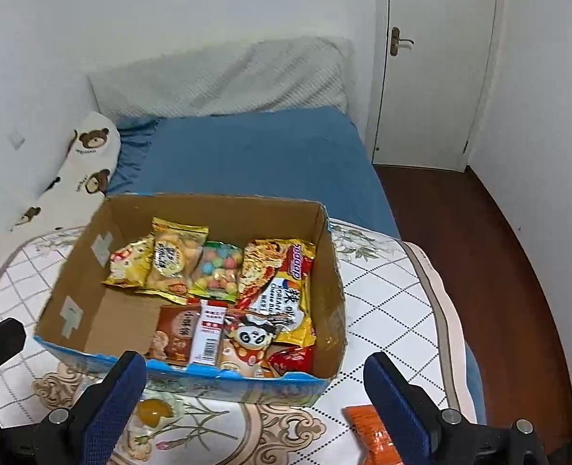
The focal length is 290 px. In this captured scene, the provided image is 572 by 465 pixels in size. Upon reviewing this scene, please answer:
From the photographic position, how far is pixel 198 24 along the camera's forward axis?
4.144 ft

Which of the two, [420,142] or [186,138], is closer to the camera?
[186,138]

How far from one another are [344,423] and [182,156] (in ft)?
4.17

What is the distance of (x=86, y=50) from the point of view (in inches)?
47.21

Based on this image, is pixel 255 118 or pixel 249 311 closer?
pixel 249 311

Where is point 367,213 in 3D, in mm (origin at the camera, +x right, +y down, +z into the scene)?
(290, -74, 1024)

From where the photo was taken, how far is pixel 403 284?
0.44 m

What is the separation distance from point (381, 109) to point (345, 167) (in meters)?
0.80

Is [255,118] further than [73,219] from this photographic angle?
Yes

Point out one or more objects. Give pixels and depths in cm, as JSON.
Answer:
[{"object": "yellow sweet", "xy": [154, 412], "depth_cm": 26.9}, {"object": "orange packet", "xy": [375, 445], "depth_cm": 24.7}, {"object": "table", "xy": [389, 303], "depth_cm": 40.6}, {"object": "open cardboard box", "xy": [89, 259], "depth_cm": 35.0}]

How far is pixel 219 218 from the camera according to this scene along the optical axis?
1.390 feet

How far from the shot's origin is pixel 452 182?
188.7cm

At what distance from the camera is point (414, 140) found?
1.84 meters

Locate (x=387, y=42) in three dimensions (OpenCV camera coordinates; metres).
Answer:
(0.606, -1.114, 1.368)

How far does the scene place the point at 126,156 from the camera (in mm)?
1323

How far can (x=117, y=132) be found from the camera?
1352 mm

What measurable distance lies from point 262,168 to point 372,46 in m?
1.04

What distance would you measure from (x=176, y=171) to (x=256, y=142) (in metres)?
0.39
